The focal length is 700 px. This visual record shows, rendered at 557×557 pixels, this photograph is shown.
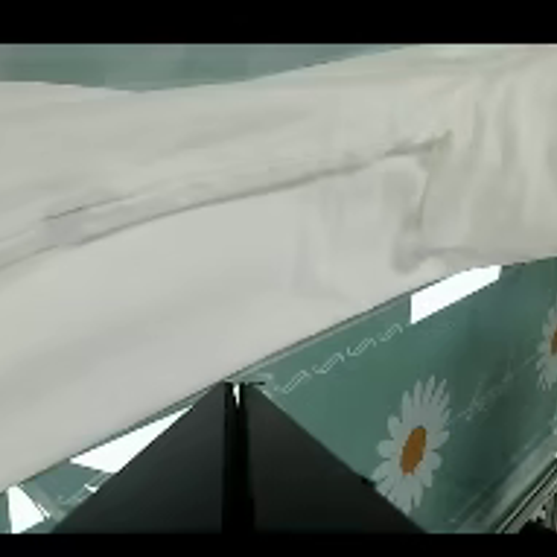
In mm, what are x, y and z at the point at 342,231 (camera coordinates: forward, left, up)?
(410, -37, 27)

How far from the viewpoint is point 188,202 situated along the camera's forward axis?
309mm

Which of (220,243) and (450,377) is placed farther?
(450,377)

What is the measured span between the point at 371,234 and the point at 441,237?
3.80 inches

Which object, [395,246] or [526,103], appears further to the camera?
[526,103]

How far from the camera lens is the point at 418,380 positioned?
53.0cm

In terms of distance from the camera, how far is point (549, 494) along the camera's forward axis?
0.837 metres

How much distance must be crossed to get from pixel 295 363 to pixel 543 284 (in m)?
0.400

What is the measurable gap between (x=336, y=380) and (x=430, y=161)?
0.160 m

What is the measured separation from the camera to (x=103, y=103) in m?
0.266

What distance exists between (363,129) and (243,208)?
0.106 metres

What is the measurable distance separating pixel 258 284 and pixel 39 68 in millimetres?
156

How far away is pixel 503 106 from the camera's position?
1.791ft

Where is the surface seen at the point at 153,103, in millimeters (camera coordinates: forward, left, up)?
(284, 51, 71)

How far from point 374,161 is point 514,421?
1.361 ft

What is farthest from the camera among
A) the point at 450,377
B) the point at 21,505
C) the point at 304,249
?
the point at 450,377

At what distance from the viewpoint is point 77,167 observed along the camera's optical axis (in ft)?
0.860

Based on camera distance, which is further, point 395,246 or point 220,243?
point 395,246

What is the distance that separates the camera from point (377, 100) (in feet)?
1.350

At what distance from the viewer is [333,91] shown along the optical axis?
1.238 ft

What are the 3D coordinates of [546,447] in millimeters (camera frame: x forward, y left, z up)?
(830, -314, -199)

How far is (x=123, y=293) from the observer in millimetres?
291

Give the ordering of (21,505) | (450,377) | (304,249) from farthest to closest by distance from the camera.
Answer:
(450,377)
(304,249)
(21,505)
